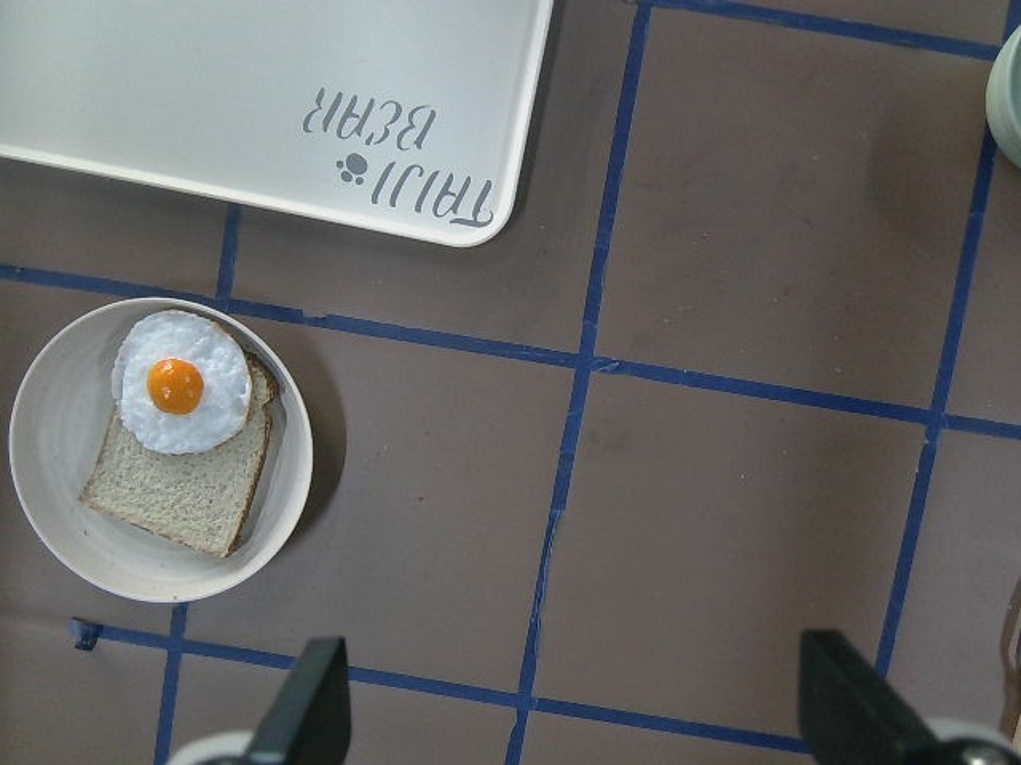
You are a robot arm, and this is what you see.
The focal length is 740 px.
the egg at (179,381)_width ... 9.1 cm.
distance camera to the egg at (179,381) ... 46.1 cm.
